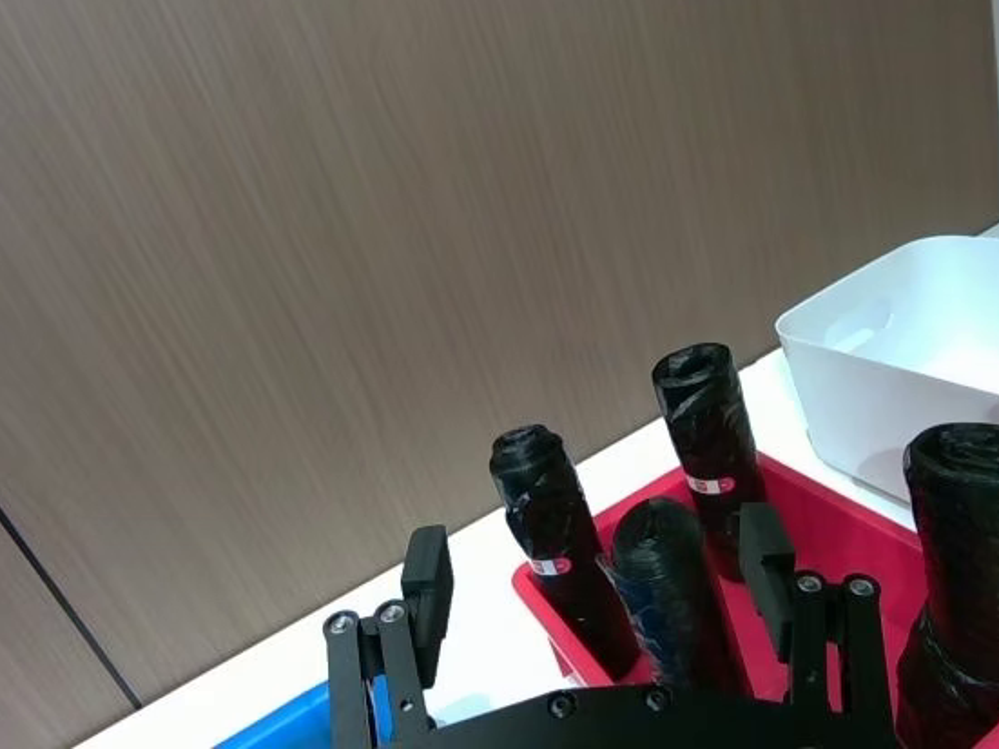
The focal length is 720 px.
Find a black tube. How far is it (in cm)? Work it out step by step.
Pixel: (548, 514)
Edges: (532, 566), (599, 542)
Apparent size = √((599 − 532)² + (566 − 542)²) = 71 px
Physical size ≈ 3.8 cm
Depth = focal length × physical size ÷ apparent size = 720 × 3.8 ÷ 71 = 38.5 cm
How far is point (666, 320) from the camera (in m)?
0.66
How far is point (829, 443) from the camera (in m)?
0.52
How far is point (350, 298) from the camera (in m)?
0.53
